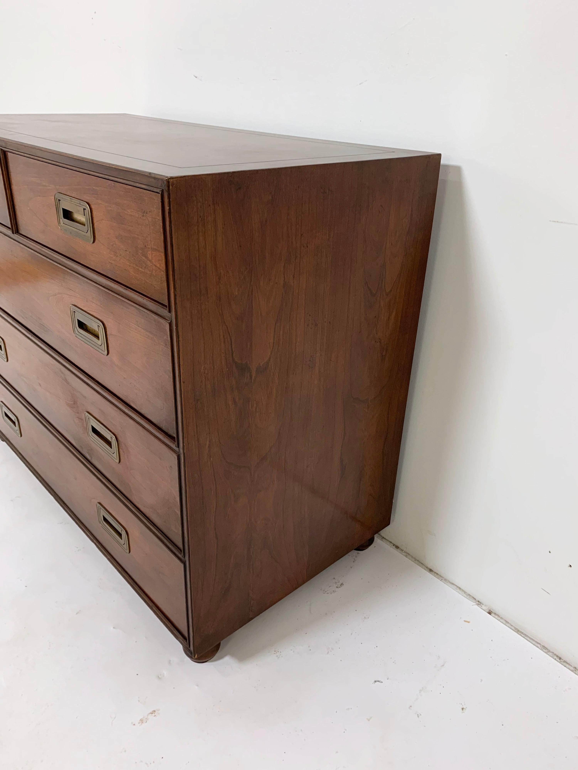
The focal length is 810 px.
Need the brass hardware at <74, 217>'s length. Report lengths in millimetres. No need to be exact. roughly 85 millimetres
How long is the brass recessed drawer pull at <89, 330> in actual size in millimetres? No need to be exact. roughly 91 millimetres
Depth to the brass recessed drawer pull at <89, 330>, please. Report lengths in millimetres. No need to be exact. roughly 1230 millimetres
